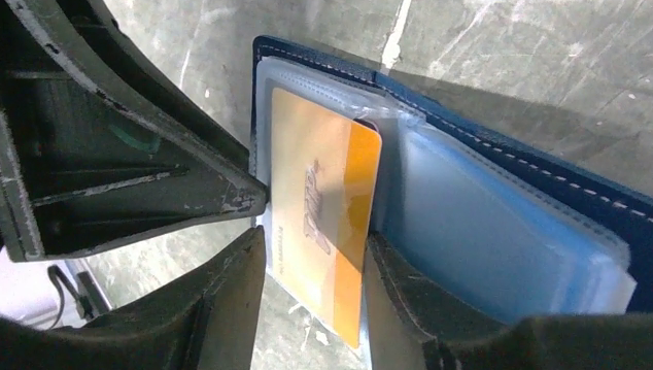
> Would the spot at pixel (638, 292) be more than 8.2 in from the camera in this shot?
nope
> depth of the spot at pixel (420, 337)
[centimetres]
6.2 cm
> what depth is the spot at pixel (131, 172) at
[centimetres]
15.1 cm
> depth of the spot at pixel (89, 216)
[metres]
0.156 m
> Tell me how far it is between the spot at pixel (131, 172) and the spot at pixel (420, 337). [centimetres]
12.2 cm
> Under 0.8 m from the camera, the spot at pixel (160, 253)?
yep
